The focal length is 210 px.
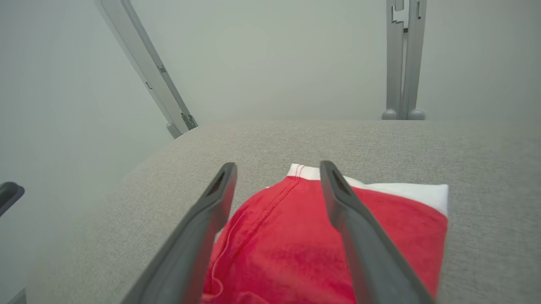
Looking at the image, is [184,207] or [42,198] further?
[42,198]

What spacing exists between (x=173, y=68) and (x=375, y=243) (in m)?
1.142

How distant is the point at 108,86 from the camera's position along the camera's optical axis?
2.797 ft

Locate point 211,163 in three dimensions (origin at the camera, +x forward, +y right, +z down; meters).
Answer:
(0.382, -0.108, 0.024)

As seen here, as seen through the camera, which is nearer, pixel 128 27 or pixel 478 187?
pixel 478 187

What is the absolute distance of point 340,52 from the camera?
582mm

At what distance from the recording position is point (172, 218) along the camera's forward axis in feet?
0.965

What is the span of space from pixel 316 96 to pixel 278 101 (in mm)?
156

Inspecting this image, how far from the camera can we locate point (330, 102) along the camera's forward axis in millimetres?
690

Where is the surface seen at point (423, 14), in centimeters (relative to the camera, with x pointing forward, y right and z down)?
(44.8, 33.9, -30.3)

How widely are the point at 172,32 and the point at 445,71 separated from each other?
37.71 inches

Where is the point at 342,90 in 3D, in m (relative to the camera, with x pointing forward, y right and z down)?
(0.646, 0.223, -0.186)

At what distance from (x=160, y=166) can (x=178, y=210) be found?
0.185m

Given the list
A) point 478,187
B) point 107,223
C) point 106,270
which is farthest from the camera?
point 107,223

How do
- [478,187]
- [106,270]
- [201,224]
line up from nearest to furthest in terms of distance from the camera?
[201,224], [478,187], [106,270]

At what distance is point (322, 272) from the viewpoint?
0.432 feet

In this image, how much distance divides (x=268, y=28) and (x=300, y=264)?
0.683 m

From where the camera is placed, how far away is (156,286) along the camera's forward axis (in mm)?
53

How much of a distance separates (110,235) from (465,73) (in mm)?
785

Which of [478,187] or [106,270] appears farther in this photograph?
[106,270]

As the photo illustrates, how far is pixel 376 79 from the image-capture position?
0.577 metres

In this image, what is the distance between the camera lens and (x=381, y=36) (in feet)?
1.674

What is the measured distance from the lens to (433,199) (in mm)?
139
